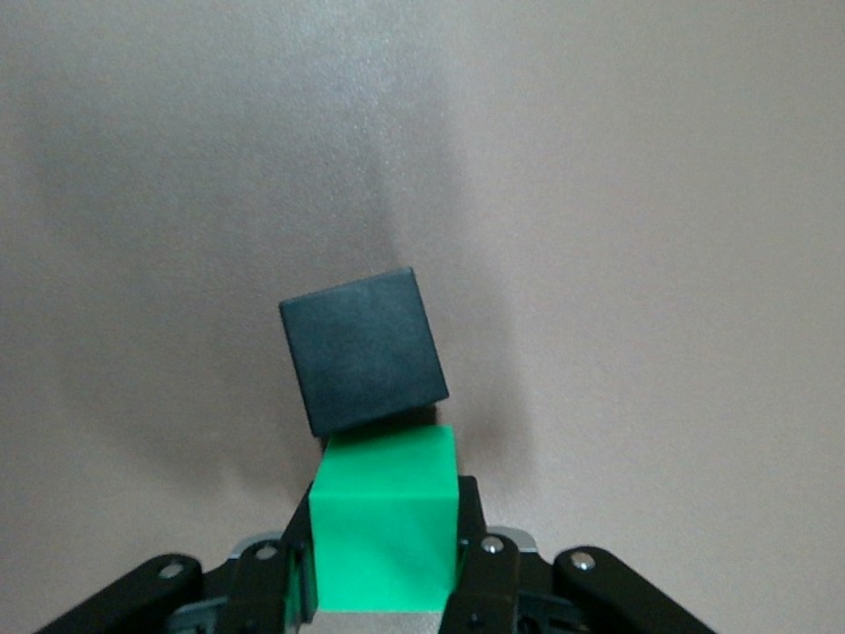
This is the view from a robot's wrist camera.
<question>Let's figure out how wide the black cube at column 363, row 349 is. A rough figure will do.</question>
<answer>approximately 0.03 meters</answer>
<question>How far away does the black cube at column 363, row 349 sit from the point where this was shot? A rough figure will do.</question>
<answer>approximately 0.13 meters</answer>
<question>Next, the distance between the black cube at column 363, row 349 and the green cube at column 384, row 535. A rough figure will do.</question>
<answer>approximately 0.05 meters</answer>
